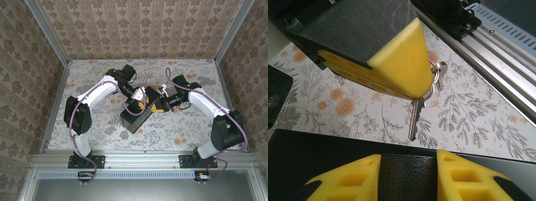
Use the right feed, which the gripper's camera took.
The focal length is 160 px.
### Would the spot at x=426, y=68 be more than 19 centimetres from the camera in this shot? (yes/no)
No

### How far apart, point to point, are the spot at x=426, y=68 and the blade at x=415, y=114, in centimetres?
2.7 centimetres

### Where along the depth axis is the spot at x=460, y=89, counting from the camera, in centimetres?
30.6 centimetres

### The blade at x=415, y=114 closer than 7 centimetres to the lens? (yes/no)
No

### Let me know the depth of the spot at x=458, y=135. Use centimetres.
27.1 centimetres

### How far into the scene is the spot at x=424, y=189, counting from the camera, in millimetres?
80 millimetres

